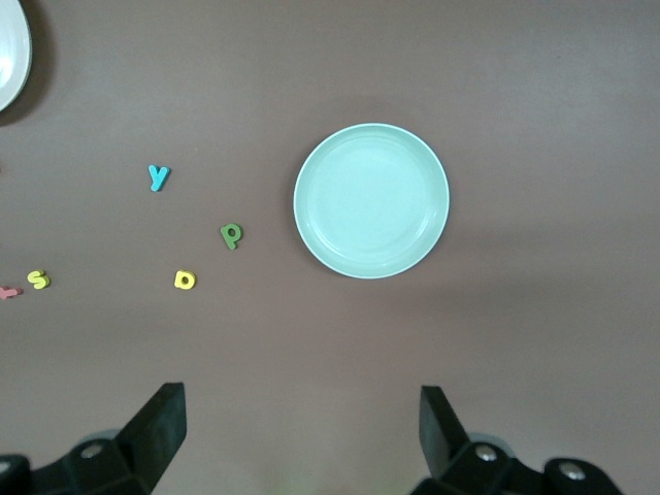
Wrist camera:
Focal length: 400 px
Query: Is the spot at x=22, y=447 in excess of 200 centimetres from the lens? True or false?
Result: false
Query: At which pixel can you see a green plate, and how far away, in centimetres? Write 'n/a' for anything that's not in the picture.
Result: x=372, y=200, 52.8 centimetres
